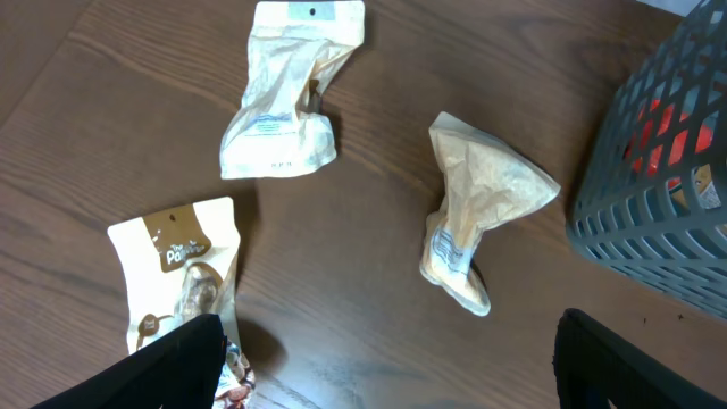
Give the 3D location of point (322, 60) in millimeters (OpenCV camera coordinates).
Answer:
(-48, -157, 401)

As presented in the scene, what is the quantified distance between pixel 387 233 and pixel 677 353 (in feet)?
1.072

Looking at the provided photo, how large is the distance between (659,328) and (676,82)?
25.8 centimetres

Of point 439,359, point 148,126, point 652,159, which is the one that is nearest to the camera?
point 652,159

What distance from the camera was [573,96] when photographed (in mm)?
448

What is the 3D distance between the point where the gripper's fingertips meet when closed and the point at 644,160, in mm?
290

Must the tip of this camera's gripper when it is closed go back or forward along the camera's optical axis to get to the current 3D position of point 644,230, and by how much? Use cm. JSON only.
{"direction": "forward", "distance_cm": 16.9}

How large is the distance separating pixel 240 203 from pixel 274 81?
0.473 feet

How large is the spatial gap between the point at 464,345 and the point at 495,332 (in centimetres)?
3.7

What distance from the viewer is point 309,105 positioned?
1.346 feet

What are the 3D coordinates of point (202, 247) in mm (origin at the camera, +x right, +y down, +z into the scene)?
(-171, 44, 384)

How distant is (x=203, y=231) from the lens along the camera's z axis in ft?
1.241

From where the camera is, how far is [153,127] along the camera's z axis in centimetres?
44.2

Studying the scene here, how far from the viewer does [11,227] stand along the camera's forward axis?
415 mm

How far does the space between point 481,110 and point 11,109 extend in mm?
573

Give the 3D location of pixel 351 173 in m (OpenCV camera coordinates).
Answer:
(-0.017, -0.037, 0.427)

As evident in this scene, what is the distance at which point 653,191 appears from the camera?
252 mm

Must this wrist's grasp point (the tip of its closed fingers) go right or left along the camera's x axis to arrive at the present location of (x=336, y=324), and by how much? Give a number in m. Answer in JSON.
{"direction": "left", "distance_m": 0.030}

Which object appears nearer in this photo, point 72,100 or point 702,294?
point 702,294

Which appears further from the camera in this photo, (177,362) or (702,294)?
(702,294)

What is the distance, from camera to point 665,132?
0.264 metres

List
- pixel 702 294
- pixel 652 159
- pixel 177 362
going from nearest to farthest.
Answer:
pixel 177 362, pixel 652 159, pixel 702 294

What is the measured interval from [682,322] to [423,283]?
0.911ft

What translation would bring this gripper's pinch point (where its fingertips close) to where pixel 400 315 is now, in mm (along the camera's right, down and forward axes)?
(37, 83, 296)

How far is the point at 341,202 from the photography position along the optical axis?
0.419 m

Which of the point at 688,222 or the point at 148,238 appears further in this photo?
the point at 148,238

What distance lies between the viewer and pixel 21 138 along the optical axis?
440 millimetres
